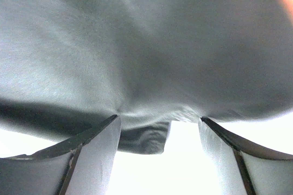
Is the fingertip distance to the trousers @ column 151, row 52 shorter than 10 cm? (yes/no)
Yes.
